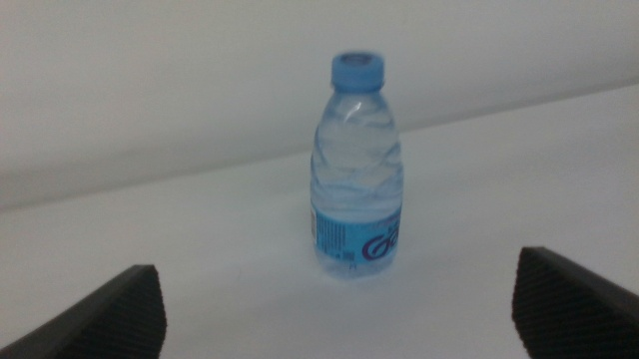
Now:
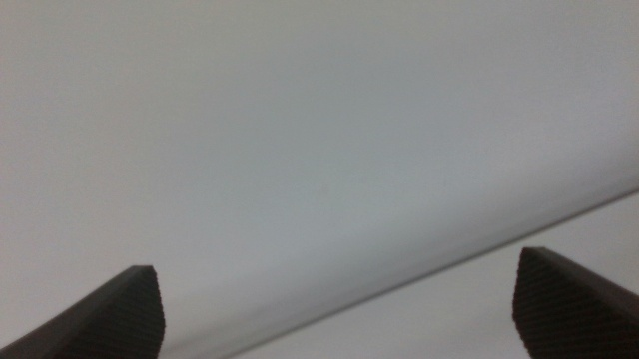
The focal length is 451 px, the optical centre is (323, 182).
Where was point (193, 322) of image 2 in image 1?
[15, 152]
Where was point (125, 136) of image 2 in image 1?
out of view
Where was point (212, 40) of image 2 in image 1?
out of view
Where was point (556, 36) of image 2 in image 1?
out of view
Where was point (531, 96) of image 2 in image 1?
out of view
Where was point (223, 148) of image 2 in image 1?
out of view
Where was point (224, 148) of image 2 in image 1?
out of view
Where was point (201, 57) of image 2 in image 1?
out of view
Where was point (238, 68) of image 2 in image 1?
out of view
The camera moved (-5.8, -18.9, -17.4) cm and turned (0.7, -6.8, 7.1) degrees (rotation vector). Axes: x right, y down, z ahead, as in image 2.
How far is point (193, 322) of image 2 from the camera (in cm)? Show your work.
In image 1: (15, 152)
Lens distortion: small
With the camera's turn undone = (15, 152) rotated by (-0.7, 6.8, -7.1) degrees = (87, 192)
Disparity in y = 192 - 322 = -130 px
Pixels from centre = 192 - 182 = 10 px
Depth = (focal length * move down - pixels from centre * move ahead) / disparity = (451 * (-18.9) - 10 * (-17.4)) / (-130) = (-8523.9 - (-174)) / (-130) = -8349.9 / (-130) = 64.2 cm
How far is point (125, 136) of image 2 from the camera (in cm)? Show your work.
In image 1: out of view, so can't triangulate
Estimated depth ≈ 49.8 cm
